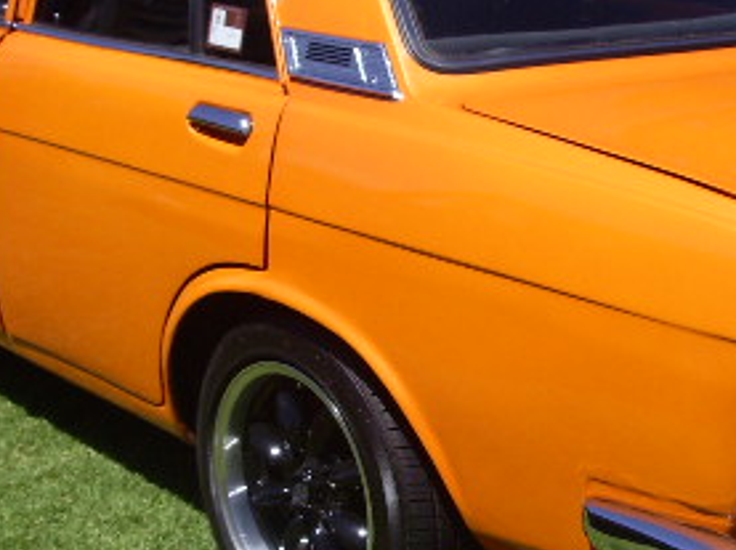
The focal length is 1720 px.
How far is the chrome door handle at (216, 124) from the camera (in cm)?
273.4
